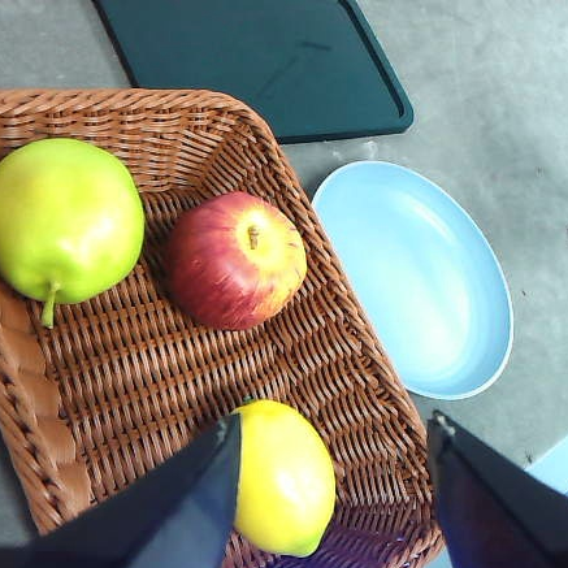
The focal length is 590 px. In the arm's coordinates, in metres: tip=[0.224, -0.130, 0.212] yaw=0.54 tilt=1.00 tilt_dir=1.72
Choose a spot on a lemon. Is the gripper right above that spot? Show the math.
Lemon: at (287, 473)
Spot straight below the gripper: (119, 557)
Error right in the image ~ -0.021 m (measured parallel to the ground, though from here the point appears right of the landing spot)
Error up in the image ~ -0.018 m (measured parallel to the ground, though from here the point appears above the landing spot)
Image right, in the arm's axes = (cos(yaw), sin(yaw)) = (cos(0.54), sin(0.54)) = (0.858, 0.514)
Image up, in the arm's axes = (-sin(yaw), cos(yaw)) = (-0.514, 0.858)
Move = error right * image right + error up * image up = -0.021 * (0.858, 0.514) + (-0.018) * (-0.514, 0.858) = (-0.009, -0.026) m
New position = tip + move = (0.224, -0.130) + (-0.009, -0.026) = (0.215, -0.156) m
Distance to move = sqrt((-0.009)**2 + (-0.026)**2) = 0.028 m
Lined up (within 0.02 m)? 0.028 >= 0.02, so no
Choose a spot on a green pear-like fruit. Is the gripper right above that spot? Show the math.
Green pear-like fruit: at (59, 213)
Spot straight below the gripper: (119, 557)
Error right in the image ~ -0.068 m
Error up in the image ~ 0.120 m
Image right, in the arm's axes = (cos(yaw), sin(yaw)) = (cos(0.54), sin(0.54)) = (0.858, 0.514)
Image up, in the arm's axes = (-sin(yaw), cos(yaw)) = (-0.514, 0.858)
Move = error right * image right + error up * image up = -0.068 * (0.858, 0.514) + 0.120 * (-0.514, 0.858) = (-0.120, 0.068) m
New position = tip + move = (0.224, -0.130) + (-0.120, 0.068) = (0.104, -0.062) m
Distance to move = sqrt((-0.120)**2 + 0.068**2) = 0.138 m
Lined up (within 0.02 m)? 0.138 >= 0.02, so no
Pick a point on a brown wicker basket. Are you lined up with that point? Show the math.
Brown wicker basket: at (96, 397)
Spot straight below the gripper: (119, 557)
Error right in the image ~ -0.029 m
Error up in the image ~ 0.071 m
Image right, in the arm's axes = (cos(yaw), sin(yaw)) = (cos(0.54), sin(0.54)) = (0.858, 0.514)
Image up, in the arm's axes = (-sin(yaw), cos(yaw)) = (-0.514, 0.858)
Move = error right * image right + error up * image up = -0.029 * (0.858, 0.514) + 0.071 * (-0.514, 0.858) = (-0.061, 0.046) m
New position = tip + move = (0.224, -0.130) + (-0.061, 0.046) = (0.163, -0.084) m
Distance to move = sqrt((-0.061)**2 + 0.046**2) = 0.076 m
Lined up (within 0.02 m)? 0.076 >= 0.02, so no
